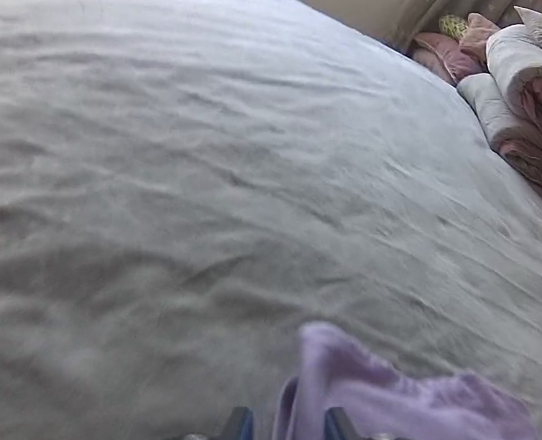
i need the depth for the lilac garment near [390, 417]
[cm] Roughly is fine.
20 centimetres.
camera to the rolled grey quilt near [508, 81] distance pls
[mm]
990 millimetres.
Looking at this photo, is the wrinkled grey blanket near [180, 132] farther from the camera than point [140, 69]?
No.
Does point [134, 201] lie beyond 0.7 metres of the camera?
No.
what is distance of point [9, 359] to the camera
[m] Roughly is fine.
0.16 metres.
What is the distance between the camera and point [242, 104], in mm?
464 millimetres.
